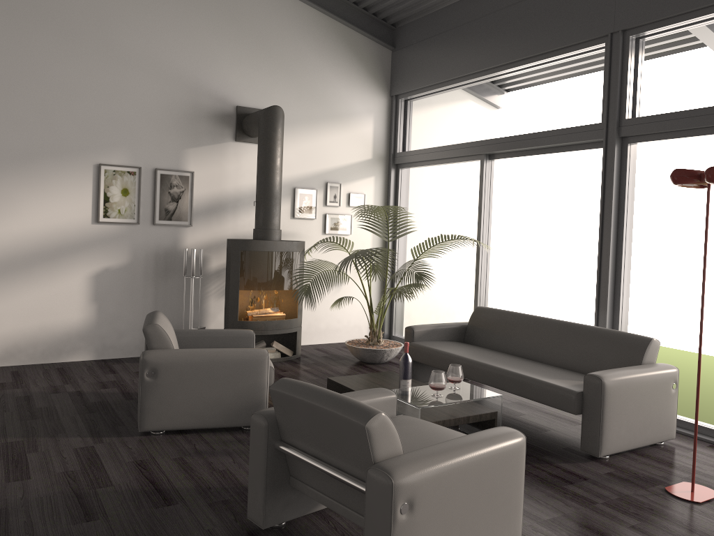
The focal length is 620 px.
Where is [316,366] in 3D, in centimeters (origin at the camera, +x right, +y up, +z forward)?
(-41, -122, 620)

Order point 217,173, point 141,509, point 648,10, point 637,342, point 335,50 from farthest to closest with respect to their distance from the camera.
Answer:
point 335,50 → point 217,173 → point 648,10 → point 637,342 → point 141,509

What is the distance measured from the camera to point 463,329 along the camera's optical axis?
18.9 feet

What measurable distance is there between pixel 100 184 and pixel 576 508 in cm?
499

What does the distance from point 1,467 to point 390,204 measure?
5.23m

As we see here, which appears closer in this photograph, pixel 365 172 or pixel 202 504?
pixel 202 504

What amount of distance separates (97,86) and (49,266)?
1.78 m

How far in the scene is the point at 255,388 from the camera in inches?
163

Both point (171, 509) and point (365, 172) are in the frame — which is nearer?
point (171, 509)

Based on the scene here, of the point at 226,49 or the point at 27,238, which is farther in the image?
the point at 226,49

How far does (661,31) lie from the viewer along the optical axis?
15.9ft

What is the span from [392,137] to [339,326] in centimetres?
243

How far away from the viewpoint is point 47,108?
5.78 m

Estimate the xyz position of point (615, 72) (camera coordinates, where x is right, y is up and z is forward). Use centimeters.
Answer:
(210, 140, 503)

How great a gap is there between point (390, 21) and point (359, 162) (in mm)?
1752

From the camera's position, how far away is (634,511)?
10.4 ft

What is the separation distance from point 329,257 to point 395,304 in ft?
3.48

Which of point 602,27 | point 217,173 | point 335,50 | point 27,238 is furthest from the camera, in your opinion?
point 335,50

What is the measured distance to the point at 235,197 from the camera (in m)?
6.77

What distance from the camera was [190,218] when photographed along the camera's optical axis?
21.3ft

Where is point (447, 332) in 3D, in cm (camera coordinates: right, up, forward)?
(84, -81, 567)

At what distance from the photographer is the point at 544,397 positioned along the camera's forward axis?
4118mm

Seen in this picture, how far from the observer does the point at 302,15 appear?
7.09 m
